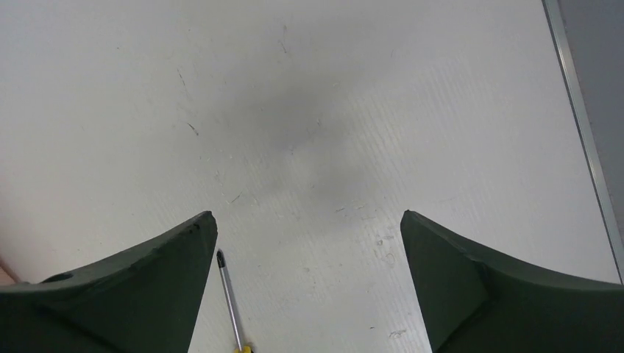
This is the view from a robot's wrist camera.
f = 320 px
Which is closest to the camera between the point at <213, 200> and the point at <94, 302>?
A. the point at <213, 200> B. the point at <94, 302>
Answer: B.
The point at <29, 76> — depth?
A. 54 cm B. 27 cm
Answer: B.
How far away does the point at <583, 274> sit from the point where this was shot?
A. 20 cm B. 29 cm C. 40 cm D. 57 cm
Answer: B.
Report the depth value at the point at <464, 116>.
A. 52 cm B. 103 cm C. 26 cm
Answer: C.
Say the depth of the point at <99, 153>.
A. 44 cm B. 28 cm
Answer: B.
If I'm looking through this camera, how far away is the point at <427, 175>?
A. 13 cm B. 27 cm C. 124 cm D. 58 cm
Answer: B.
